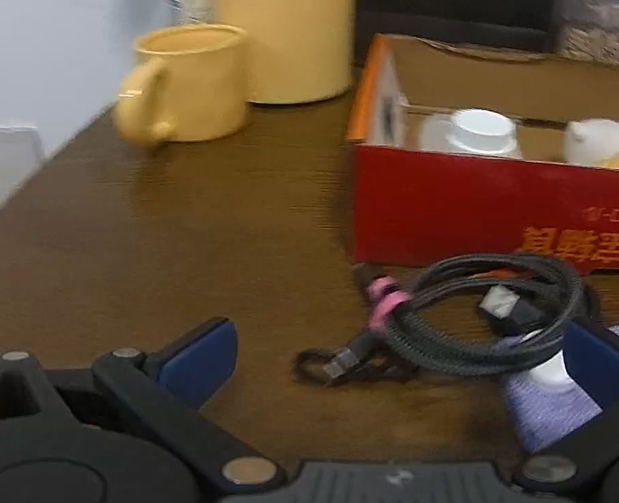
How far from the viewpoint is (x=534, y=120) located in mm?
430

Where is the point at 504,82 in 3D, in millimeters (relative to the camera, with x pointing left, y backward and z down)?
(-170, -410, -149)

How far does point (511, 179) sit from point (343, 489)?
0.198 m

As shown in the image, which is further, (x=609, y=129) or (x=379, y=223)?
(x=609, y=129)

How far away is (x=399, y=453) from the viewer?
183 millimetres

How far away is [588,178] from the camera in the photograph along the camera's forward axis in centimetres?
21.5

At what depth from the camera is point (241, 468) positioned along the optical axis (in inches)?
2.59

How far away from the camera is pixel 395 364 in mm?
216

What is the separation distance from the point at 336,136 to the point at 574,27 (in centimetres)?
33.7

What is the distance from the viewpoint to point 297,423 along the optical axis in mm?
197

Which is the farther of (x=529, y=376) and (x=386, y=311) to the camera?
(x=386, y=311)

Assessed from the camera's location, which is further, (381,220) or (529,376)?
(381,220)

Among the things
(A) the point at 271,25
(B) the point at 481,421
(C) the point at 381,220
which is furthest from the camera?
(A) the point at 271,25

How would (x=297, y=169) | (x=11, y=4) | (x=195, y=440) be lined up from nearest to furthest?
(x=195, y=440) < (x=297, y=169) < (x=11, y=4)

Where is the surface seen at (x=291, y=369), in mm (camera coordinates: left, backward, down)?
(9, -220, 51)

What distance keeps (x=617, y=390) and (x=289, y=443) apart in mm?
127

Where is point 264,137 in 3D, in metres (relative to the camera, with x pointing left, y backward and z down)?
(0.038, -0.409, -0.092)

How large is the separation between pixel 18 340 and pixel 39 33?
710 millimetres

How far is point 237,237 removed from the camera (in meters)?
0.301

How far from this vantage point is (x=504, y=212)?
0.773 feet

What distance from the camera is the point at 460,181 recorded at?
22.9 cm

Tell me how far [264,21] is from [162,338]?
0.986ft

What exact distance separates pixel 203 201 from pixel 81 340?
5.26 inches
